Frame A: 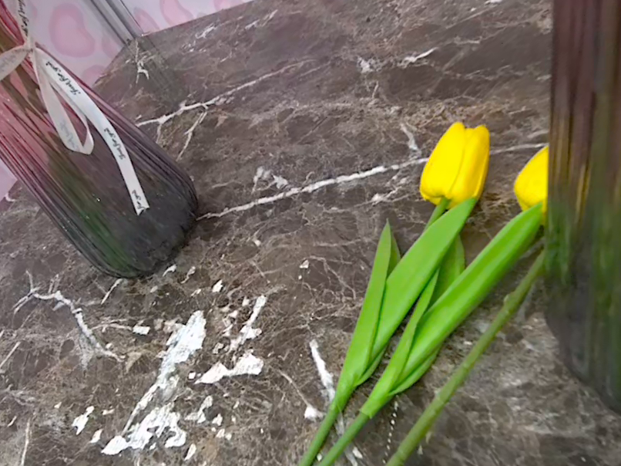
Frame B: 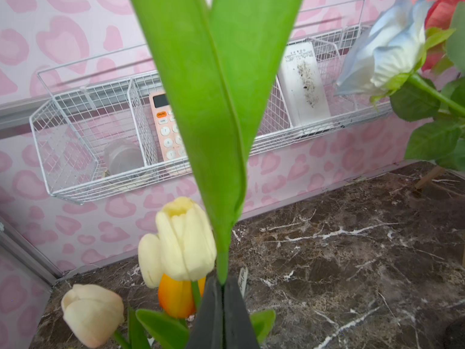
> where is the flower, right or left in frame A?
right
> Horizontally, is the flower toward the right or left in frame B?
left
